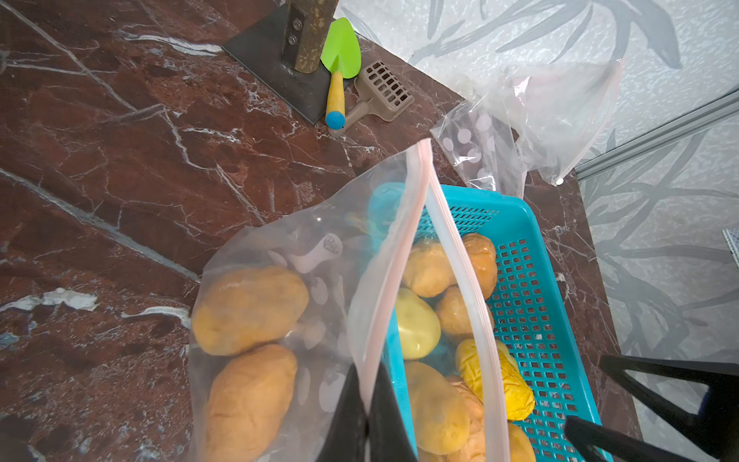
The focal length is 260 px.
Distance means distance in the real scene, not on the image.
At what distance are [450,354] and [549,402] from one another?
0.496 feet

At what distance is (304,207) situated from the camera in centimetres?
31.7

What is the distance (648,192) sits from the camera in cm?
63.4

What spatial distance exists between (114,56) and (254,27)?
168mm

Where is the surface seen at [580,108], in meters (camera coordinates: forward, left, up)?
(0.562, -0.464, 0.247)

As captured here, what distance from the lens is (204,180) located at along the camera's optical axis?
0.901ft

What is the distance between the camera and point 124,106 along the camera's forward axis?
260mm

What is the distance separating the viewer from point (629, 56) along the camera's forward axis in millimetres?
499

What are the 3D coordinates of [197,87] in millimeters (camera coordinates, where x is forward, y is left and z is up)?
(301, 198, 155)

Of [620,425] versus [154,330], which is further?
[620,425]

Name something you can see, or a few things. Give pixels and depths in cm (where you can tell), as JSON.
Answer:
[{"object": "zipper bag", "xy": [280, 247]}, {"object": "basket", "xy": [531, 225], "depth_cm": 35.1}]

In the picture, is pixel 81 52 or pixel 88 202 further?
pixel 81 52

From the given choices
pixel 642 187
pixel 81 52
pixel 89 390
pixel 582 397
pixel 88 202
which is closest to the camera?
pixel 89 390

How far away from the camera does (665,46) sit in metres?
0.478

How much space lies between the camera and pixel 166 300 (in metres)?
0.231

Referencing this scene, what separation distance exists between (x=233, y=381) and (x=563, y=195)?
776mm

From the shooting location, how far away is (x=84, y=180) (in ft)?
0.750

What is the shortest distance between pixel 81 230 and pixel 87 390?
0.119 m
